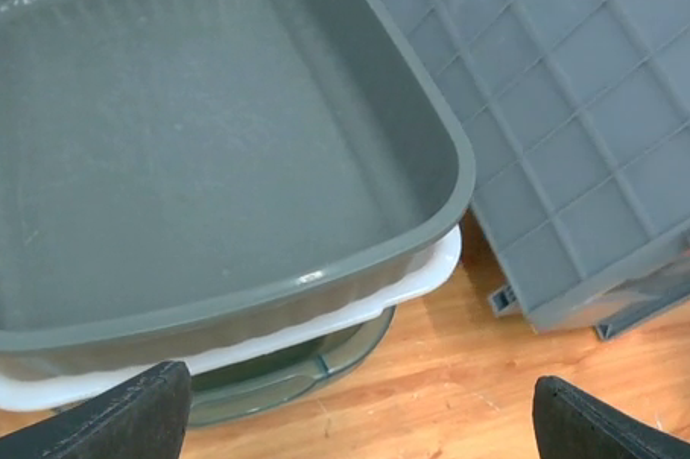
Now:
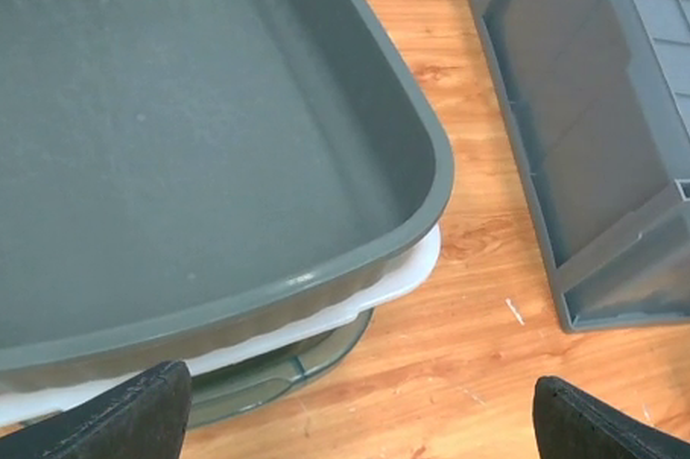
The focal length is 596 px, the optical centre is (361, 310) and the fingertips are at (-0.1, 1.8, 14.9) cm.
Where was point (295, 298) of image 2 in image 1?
[326, 287]
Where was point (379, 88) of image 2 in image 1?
[404, 100]
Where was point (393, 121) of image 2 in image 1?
[417, 130]
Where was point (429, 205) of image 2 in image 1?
[452, 204]
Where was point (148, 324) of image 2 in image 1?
[183, 309]
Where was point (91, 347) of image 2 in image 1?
[131, 328]
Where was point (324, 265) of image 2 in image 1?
[351, 258]
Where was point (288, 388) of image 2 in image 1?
[311, 386]
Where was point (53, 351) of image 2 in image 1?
[96, 332]
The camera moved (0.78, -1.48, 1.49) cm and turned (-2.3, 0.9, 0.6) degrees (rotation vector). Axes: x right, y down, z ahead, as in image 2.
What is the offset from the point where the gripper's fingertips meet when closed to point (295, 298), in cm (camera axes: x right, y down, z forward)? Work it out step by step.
In image 1: (326, 287)
Lens distortion: small
Corrected for the turn = (326, 287) rotated by (2.3, -0.9, -0.6) degrees = (316, 263)
Shift in y = 263 - 298 = -35 px
Pixels from centre = 263 - 310 = -47 px
Depth = (focal length * move down - pixels from centre * move ahead) / shift = (596 * (-1.48) - (-47) * 1.49) / (-35) = (-882.08 - (-70.03)) / (-35) = -812.05 / (-35) = 23.2 cm
Right of the camera = (x - centre x) * depth / focal length = (295 - 361) * 23.2 / 596 = -2.6 cm
Down from the camera = (y - centre y) * depth / focal length = (298 - 310) * 23.2 / 596 = -0.5 cm
Offset = (right, down, depth) - fingertips = (-2.6, -0.5, 23.2) - (-0.1, 1.8, 14.9) = (-2.5, -2.3, 8.3) cm
Would the fingertips close on that exact spot? no
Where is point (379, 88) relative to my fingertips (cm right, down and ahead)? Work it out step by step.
In image 1: (404, 100)
Lens distortion: small, but the shift is too small to rely on once the turn is undone
Depth ≈ 31.5 cm
Right of the camera = (x - centre x) * depth / focal length = (379 - 361) * 31.5 / 596 = 1.0 cm
Down from the camera = (y - centre y) * depth / focal length = (88 - 310) * 31.5 / 596 = -11.7 cm
Offset = (right, down, depth) - fingertips = (1.0, -11.7, 31.5) - (-0.1, 1.8, 14.9) = (1.1, -13.5, 16.6) cm
Would the fingertips close on that exact spot? no
